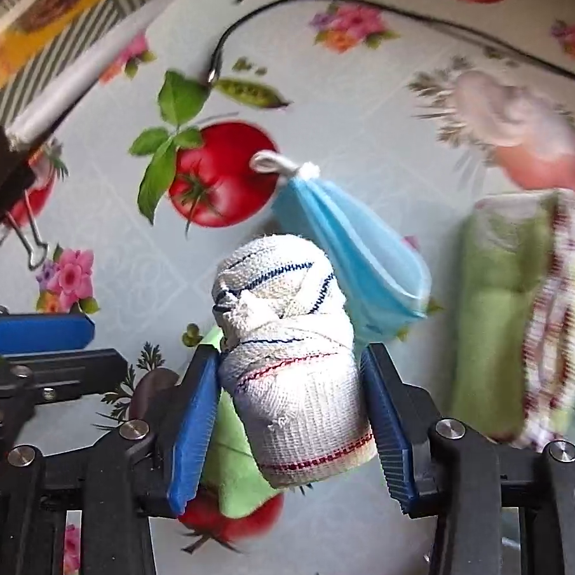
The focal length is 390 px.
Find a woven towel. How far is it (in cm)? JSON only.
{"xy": [290, 376], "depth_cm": 10.1}
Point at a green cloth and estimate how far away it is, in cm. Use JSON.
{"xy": [230, 473], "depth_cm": 15.9}
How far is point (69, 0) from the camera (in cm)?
32.3
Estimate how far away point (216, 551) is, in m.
0.16
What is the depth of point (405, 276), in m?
0.14
